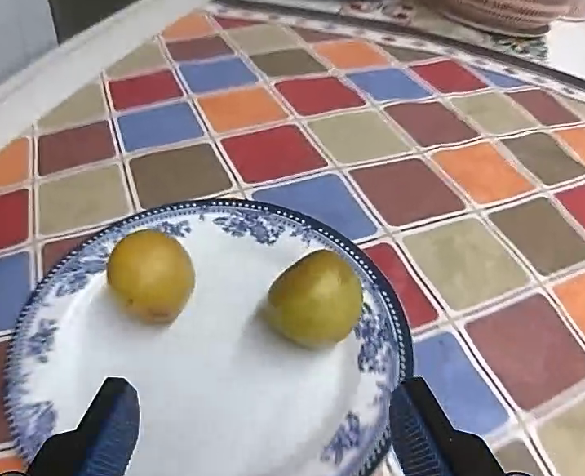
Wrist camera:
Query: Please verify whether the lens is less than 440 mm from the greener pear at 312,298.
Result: Yes
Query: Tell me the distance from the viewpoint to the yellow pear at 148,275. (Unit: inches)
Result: 9.8
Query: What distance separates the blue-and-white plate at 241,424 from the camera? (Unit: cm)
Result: 23.2
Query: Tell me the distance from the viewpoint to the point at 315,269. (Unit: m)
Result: 0.246
